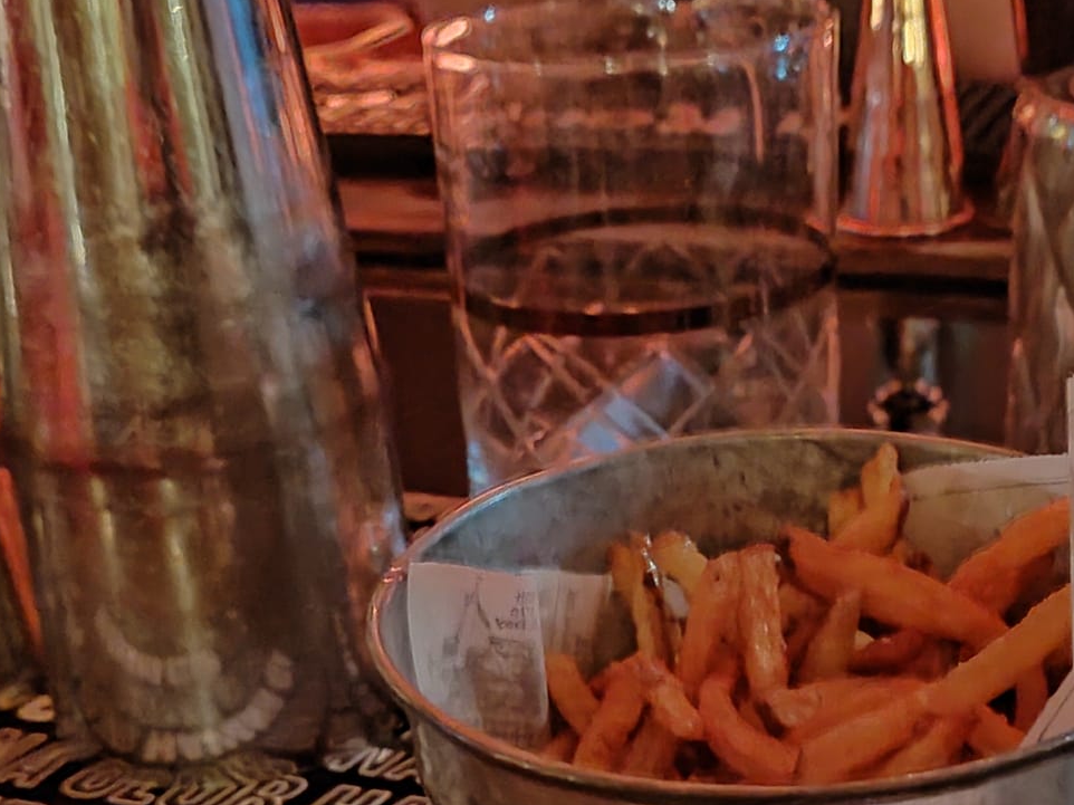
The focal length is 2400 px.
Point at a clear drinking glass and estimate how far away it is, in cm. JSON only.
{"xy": [638, 219], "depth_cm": 54.4}
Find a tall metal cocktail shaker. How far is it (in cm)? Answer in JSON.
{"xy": [169, 306], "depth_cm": 46.9}
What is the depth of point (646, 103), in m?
0.52
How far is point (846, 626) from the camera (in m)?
0.39
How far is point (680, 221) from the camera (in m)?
0.55
